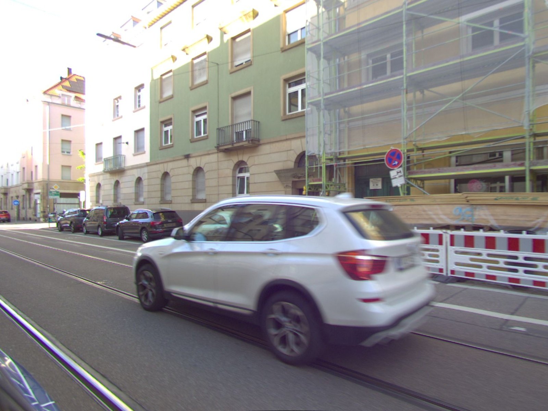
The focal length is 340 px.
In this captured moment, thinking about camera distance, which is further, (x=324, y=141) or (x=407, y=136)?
(x=324, y=141)

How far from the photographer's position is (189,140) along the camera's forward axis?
2148 centimetres

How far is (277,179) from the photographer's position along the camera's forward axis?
16.2 metres

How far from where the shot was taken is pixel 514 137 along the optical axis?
897 centimetres

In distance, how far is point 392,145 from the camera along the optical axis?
40.3ft

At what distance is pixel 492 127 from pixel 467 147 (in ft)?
2.79

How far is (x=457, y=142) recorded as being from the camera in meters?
10.7

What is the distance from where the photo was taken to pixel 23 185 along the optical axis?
158 feet

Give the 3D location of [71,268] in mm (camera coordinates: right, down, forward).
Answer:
(-5526, 1683, 9675)

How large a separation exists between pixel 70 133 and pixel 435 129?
48097 millimetres

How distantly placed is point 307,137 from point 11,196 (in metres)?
60.4

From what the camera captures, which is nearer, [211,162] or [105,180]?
[211,162]

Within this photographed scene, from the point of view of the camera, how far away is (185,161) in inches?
858

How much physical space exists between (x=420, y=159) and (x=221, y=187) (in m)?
11.1

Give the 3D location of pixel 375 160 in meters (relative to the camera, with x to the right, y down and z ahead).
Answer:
(3.89, -1.66, 12.83)

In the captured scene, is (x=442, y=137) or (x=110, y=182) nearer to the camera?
(x=442, y=137)

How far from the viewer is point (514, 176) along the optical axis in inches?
368

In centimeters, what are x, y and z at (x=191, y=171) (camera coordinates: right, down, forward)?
(-500, -203, 2125)

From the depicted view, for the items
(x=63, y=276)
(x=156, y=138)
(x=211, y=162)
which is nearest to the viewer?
(x=63, y=276)

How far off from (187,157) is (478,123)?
53.2ft

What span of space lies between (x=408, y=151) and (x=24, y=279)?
443 inches

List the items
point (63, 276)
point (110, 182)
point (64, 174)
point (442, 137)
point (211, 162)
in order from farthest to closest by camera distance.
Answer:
point (64, 174), point (110, 182), point (211, 162), point (442, 137), point (63, 276)

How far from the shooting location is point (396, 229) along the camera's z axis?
2748 mm
